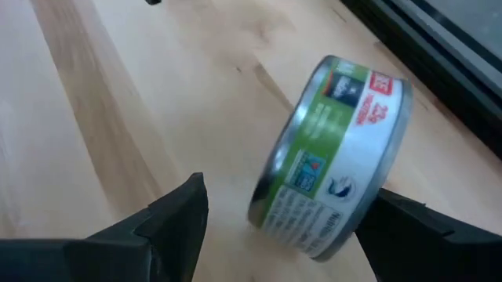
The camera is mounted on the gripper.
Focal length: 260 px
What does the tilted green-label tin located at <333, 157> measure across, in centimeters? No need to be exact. ~4 cm
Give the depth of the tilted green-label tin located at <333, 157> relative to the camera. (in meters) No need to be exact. ~0.08 m
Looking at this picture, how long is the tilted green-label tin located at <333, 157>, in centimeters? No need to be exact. ~7 cm
